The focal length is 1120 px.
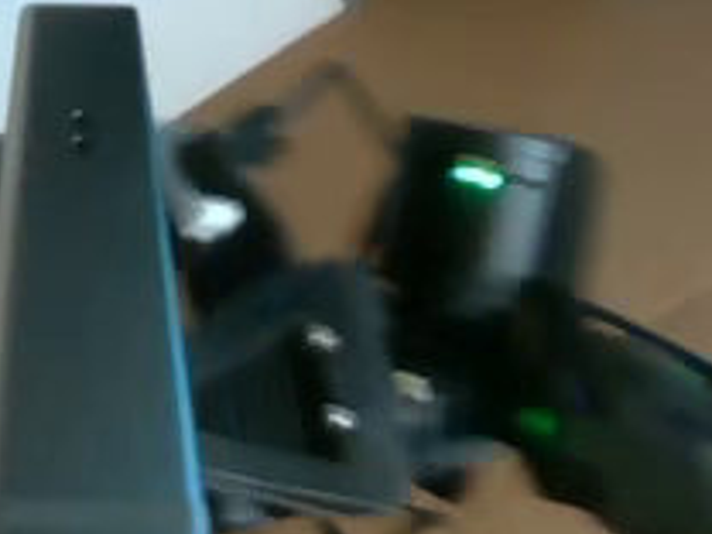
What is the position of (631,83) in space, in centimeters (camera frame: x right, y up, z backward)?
(23.5, 16.5, -106.5)

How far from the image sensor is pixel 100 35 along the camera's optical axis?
4.82 inches

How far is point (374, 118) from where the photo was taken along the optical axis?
43.85 inches

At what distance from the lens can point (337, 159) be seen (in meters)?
1.112

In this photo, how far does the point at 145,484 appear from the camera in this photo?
3.00 inches

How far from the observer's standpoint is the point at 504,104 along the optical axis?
108.7cm

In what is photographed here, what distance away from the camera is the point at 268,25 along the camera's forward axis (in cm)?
111.7

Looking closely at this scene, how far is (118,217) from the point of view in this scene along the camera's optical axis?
9.8 centimetres

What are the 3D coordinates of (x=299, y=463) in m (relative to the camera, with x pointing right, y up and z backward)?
(-0.015, -0.048, -0.279)

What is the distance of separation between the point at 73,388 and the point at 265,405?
210 millimetres

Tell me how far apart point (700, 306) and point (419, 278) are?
668mm

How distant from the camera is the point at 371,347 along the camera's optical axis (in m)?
0.303

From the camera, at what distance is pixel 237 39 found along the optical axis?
1101mm

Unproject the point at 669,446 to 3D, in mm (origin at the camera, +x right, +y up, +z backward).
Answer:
(92, -55, -378)

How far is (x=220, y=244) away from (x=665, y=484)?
15.6 centimetres
